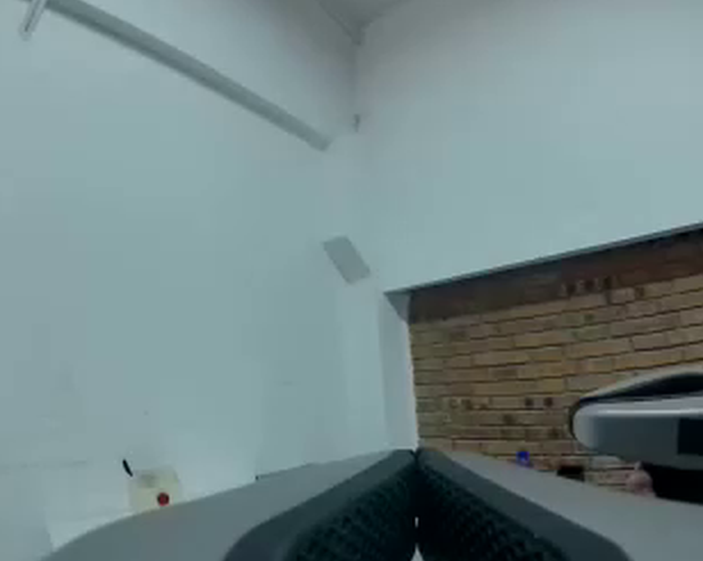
Locate the red brick wall with one point.
=> 601,343
Locate the red button and estimate the distance from the camera (m).
=> 160,496, 0.8 metres
